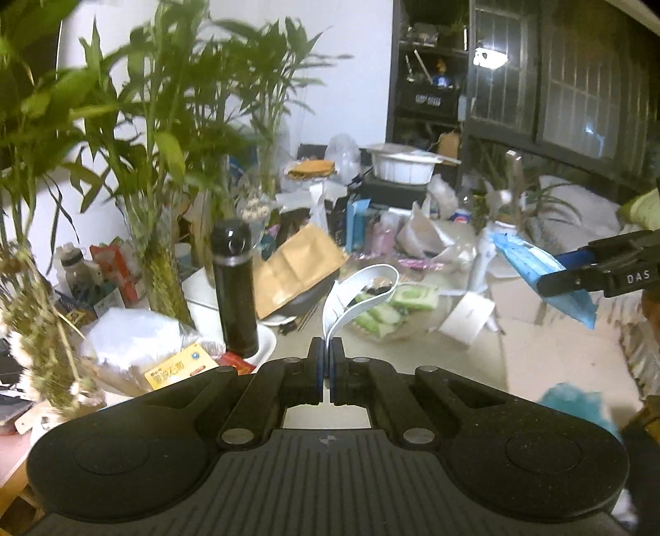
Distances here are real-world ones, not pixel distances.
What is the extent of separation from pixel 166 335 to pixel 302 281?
270 mm

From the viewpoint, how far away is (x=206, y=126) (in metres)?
0.52

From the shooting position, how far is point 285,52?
24.59 inches

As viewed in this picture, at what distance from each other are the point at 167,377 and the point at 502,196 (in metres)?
0.71

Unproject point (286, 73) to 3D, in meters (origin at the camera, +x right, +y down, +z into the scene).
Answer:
(-0.109, -0.541, 0.693)

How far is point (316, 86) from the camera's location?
134.7 centimetres

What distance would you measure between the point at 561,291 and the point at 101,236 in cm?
111.5

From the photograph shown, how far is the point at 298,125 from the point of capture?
4.867 feet

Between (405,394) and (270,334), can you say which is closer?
(405,394)

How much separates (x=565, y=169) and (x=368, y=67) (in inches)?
62.99

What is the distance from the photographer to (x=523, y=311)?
1.30m

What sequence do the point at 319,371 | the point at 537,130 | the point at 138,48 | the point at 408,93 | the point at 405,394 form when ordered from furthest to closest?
the point at 537,130 → the point at 408,93 → the point at 138,48 → the point at 319,371 → the point at 405,394

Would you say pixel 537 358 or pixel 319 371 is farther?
pixel 537 358

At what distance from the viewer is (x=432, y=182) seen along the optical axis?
3.855 ft

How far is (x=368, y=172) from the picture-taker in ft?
3.49

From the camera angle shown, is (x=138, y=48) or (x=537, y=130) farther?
(x=537, y=130)

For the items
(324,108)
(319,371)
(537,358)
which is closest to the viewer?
(319,371)

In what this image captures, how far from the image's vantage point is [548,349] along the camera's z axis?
1.13 metres

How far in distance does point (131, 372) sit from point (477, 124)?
2.33 metres

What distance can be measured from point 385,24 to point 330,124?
616 mm

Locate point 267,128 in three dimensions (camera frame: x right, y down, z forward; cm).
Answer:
(-16.4, -39.8, 76.2)

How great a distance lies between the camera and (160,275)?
0.47 m

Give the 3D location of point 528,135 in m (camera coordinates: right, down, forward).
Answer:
(1.456, -0.998, 1.689)
